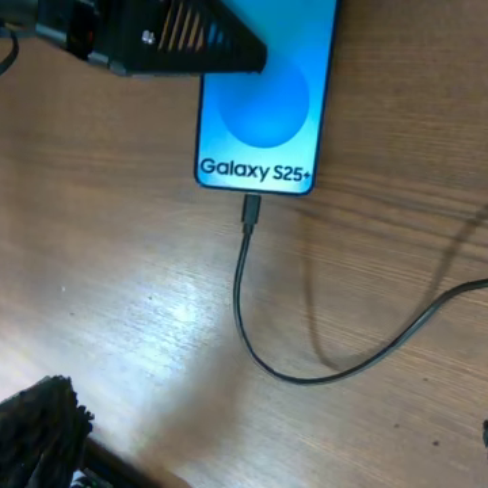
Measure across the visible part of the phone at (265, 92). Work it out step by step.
Actual span ≈ 7.4 cm
Opposite edges: (203, 84), (324, 100)
Span in the image = √((324 − 203)² + (100 − 84)²) = 122 px
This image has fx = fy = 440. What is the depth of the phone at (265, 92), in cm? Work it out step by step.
Distance = focal length × actual span ÷ span in the image = 440 × 7.4 ÷ 122 = 26.7 cm
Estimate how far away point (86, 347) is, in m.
0.481
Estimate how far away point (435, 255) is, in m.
0.260
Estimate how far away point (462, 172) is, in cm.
24.4
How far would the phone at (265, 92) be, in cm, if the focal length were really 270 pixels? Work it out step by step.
Distance = focal length × actual span ÷ span in the image = 270 × 7.4 ÷ 122 = 16.4 cm
